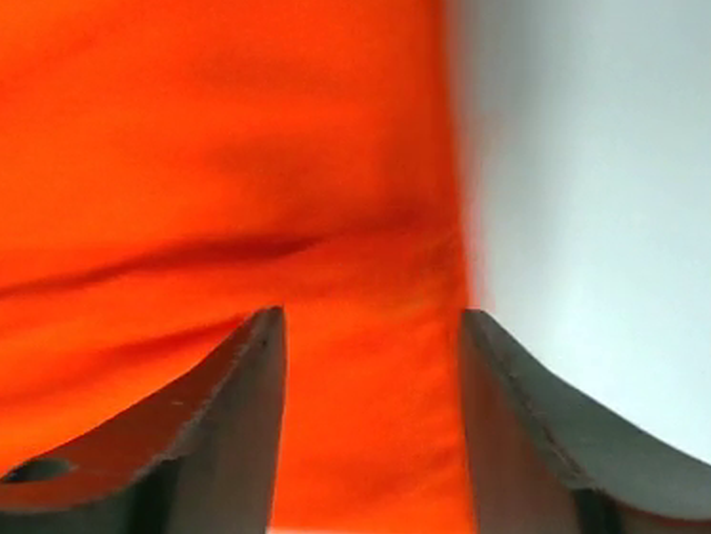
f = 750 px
Tell me the distance between the camera and the point at (84, 258). Roughly is fine.
Answer:
Roughly 26 cm.
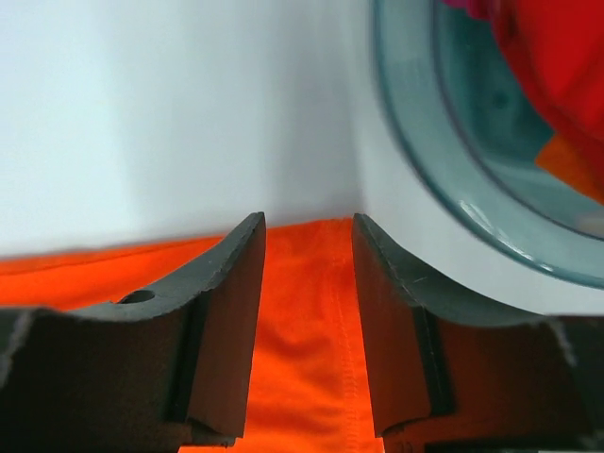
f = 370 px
Tell me the distance between the camera and the point at (222, 76). Roughly is fine.
Answer:
Roughly 23 cm.
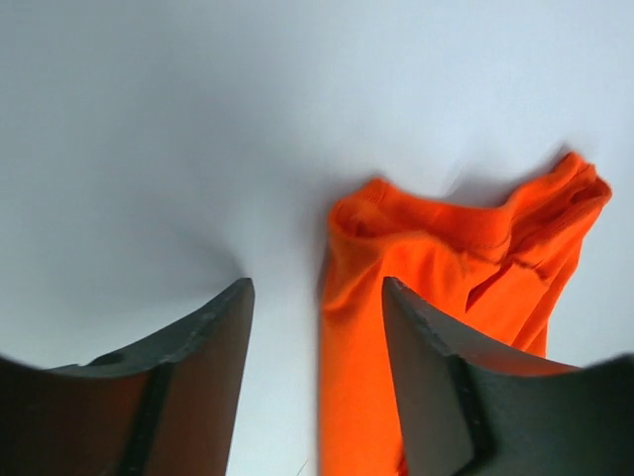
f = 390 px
Tell me the distance between the camera and the point at (5, 245). Roughly is fine.
Answer:
Roughly 11 cm.
